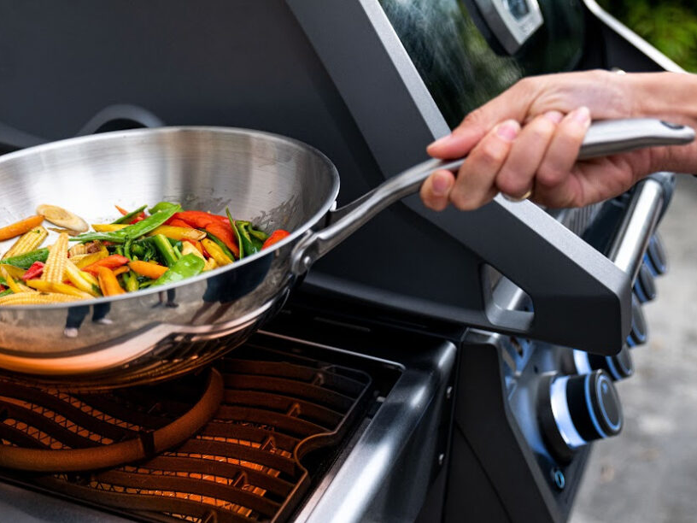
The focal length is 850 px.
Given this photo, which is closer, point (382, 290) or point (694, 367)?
point (382, 290)

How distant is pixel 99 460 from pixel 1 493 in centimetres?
8

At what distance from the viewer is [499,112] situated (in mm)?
783

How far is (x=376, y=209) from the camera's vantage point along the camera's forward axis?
0.67 metres

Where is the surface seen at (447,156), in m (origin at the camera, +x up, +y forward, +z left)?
(0.08, 0.69, -0.08)

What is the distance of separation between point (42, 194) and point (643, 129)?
0.56 metres

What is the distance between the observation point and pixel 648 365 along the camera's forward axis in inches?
98.9

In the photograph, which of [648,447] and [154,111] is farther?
[648,447]

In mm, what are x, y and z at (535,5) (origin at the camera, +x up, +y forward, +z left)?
(328, 1098, -239)

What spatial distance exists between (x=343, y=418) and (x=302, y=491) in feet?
0.30

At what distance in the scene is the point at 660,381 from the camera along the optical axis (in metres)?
2.43

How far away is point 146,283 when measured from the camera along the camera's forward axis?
73 cm

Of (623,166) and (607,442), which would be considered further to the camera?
(607,442)

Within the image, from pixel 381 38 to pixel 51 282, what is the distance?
1.15 ft

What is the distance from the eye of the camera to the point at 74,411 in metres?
0.72

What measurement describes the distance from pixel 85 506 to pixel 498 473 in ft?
1.44

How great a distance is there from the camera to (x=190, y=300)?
591mm

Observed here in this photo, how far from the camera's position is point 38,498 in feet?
2.11

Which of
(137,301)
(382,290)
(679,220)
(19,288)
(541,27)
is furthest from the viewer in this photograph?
(679,220)

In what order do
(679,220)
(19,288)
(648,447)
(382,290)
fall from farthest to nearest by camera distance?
(679,220) → (648,447) → (382,290) → (19,288)

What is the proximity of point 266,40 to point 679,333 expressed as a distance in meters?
2.19

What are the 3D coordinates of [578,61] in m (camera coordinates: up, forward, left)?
(0.31, 1.34, -0.36)

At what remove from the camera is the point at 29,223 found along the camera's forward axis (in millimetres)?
812
